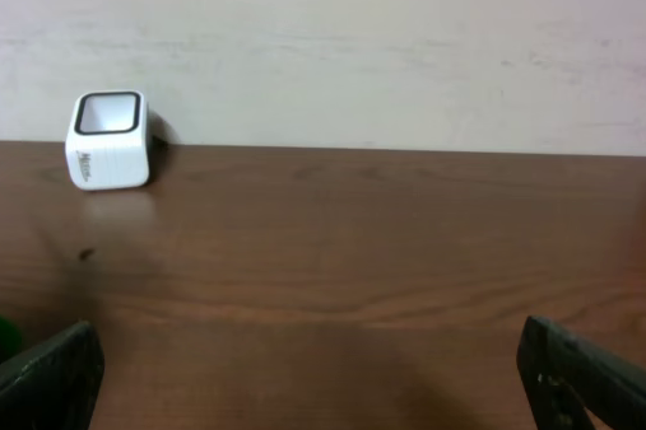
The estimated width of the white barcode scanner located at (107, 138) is 0.090 m.
